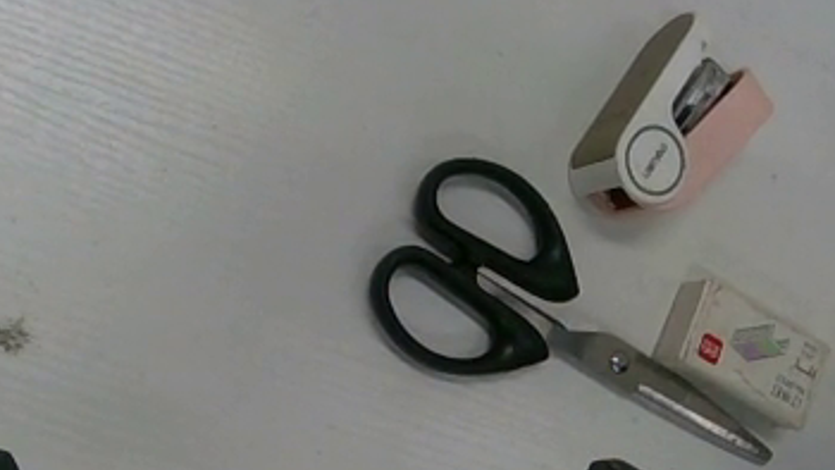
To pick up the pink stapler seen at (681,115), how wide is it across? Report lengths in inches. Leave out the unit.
1.6
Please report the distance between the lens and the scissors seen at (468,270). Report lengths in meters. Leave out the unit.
0.281
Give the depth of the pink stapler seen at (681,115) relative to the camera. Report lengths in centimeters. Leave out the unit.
28.5
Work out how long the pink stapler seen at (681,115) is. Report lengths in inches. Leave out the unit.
2.3
